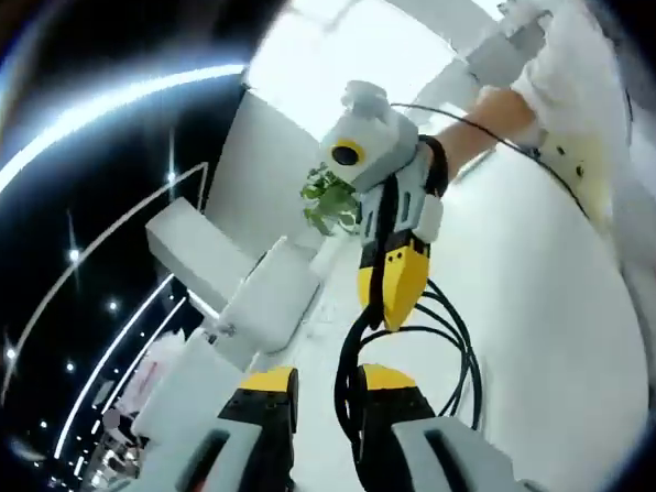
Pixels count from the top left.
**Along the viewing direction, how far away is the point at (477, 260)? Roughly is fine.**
Approximately 30 cm.

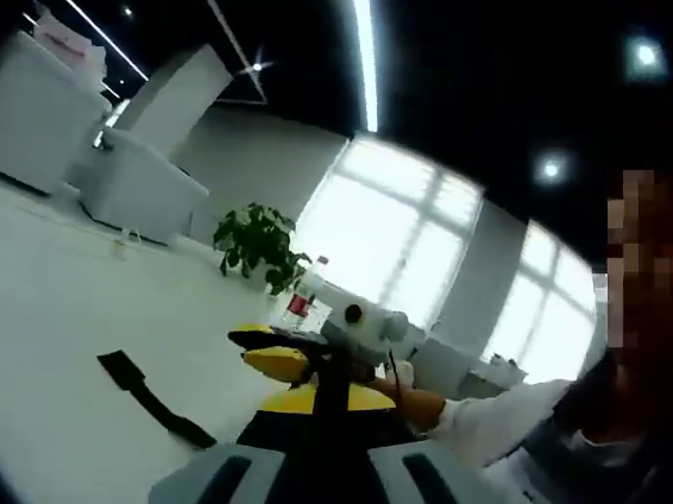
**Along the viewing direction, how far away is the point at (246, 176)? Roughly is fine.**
Approximately 315 cm.

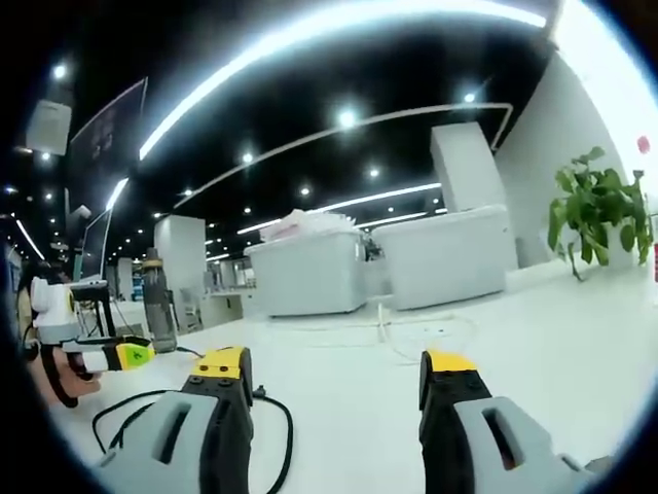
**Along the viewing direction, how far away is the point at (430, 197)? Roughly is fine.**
Approximately 492 cm.

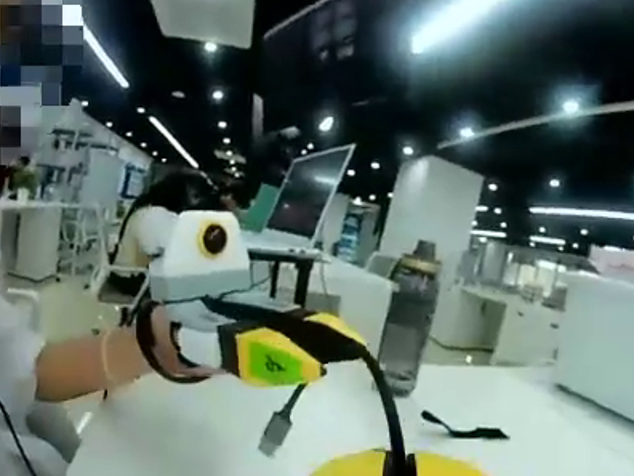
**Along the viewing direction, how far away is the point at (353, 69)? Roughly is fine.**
Approximately 74 cm.

